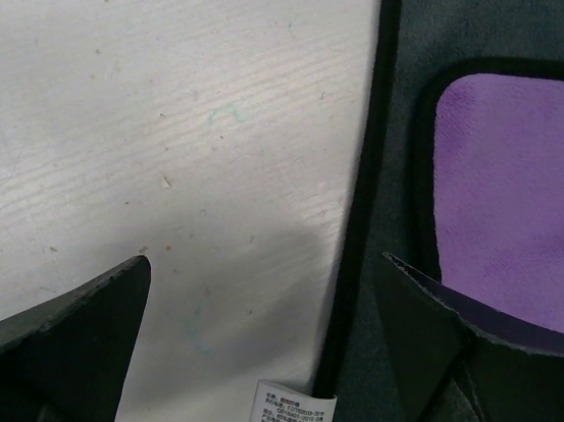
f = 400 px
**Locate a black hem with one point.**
(x=352, y=255)

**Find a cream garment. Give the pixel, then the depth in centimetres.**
I can't spot any cream garment.

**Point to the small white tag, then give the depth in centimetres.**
(x=288, y=408), 18 centimetres

